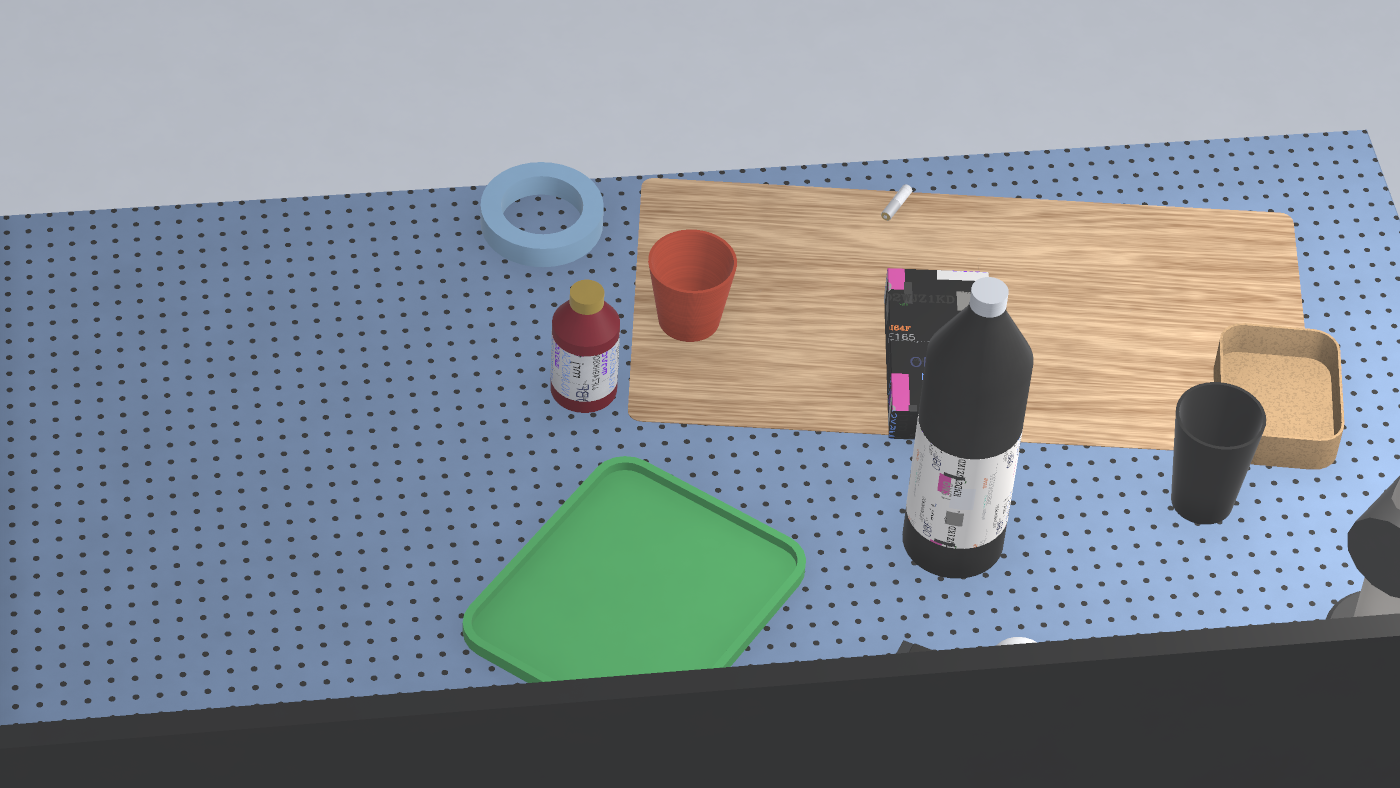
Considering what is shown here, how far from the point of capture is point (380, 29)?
4.844 metres

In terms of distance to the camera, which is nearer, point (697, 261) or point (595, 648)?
point (595, 648)

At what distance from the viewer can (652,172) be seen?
4.689 m

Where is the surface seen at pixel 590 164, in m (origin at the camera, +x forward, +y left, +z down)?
(4.694, 0.138, -0.288)

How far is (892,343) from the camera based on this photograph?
10.933 feet

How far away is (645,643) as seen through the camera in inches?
123.50

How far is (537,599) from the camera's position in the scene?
3.164 m

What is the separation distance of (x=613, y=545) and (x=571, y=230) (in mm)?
361

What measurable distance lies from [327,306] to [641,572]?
0.418 meters

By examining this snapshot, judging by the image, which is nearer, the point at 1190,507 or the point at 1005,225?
the point at 1190,507

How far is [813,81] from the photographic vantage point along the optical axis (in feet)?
15.799

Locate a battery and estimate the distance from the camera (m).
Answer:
(896,202), 3.494 m

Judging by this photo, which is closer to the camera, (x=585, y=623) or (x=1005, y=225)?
(x=585, y=623)

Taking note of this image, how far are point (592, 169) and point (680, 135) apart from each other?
12.9 cm

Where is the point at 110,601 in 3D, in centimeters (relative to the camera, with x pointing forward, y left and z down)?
(314.5, 49.6, 17.5)

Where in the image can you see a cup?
(1213, 449)

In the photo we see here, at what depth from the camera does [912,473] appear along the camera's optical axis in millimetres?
3160

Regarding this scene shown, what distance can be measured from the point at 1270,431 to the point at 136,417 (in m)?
1.005

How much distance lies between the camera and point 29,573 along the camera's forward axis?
316.1cm
